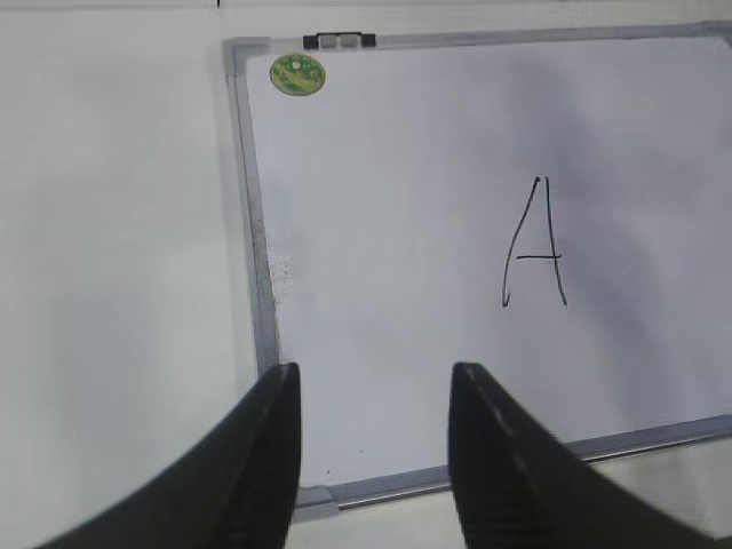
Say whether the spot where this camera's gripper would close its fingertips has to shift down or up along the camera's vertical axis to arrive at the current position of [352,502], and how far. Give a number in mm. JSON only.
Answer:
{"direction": "down", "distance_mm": 137}

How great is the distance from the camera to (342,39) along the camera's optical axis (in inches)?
23.05

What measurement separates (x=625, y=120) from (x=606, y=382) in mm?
283

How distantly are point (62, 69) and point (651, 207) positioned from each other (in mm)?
575

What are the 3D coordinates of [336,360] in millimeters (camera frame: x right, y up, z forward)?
(-23, -82, 439)

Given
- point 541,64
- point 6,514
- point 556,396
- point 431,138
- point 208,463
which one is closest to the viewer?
point 208,463

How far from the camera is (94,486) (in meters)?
0.384

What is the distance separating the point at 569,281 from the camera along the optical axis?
49.3 cm

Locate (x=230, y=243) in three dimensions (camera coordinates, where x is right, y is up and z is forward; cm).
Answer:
(-11.5, 1.1, 47.7)

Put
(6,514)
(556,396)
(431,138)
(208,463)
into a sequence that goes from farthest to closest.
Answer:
(431,138) → (556,396) → (6,514) → (208,463)

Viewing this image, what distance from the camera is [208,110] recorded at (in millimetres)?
538

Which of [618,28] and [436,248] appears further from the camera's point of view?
[618,28]

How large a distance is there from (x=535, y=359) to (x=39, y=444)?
37.2 cm

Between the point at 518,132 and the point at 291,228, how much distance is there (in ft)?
0.822

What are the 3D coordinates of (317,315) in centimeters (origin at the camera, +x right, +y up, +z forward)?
(-3.9, -4.8, 45.4)

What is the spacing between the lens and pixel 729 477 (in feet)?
1.417

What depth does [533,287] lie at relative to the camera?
1.599 ft

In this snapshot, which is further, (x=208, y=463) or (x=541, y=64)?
(x=541, y=64)

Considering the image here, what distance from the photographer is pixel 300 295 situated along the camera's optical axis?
1.512 ft

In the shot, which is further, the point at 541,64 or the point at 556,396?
the point at 541,64

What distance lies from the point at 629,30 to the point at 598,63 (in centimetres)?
7.3

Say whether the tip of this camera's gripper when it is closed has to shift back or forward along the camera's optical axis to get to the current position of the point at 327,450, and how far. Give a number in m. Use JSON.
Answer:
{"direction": "forward", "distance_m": 0.289}

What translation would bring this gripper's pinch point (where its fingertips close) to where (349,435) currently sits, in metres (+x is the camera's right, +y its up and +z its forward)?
(-0.015, -0.097, 0.295)

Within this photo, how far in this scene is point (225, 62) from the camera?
559 mm

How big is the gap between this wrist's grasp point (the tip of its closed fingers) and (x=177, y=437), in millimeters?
329

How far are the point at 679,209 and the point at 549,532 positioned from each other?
1.834ft

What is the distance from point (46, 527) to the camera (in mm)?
370
